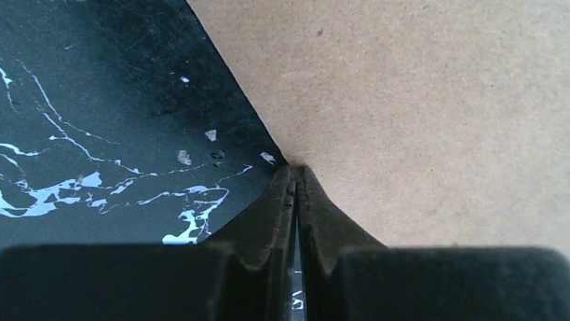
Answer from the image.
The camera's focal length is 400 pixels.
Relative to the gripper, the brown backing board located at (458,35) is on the right.
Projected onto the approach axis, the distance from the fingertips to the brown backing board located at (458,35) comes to 2.0 centimeters.
